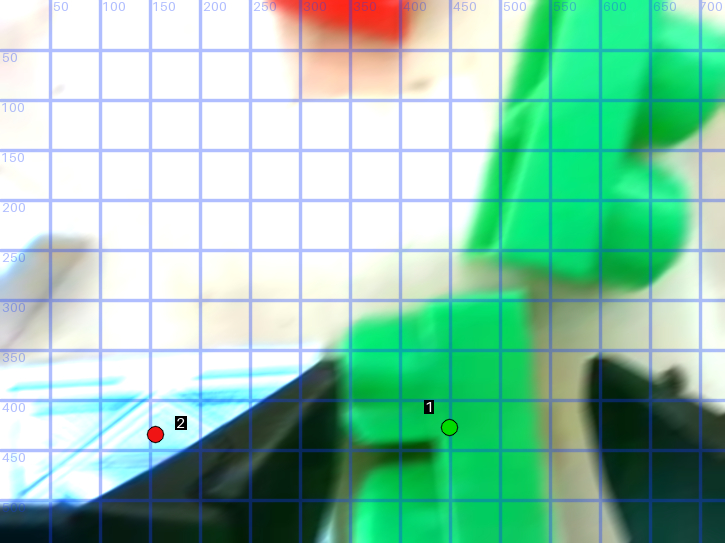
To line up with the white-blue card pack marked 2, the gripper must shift left.
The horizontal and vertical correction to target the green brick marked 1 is 0.5 cm left and 0.5 cm down.
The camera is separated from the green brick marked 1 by 10.3 cm.
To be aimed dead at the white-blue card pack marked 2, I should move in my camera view down.
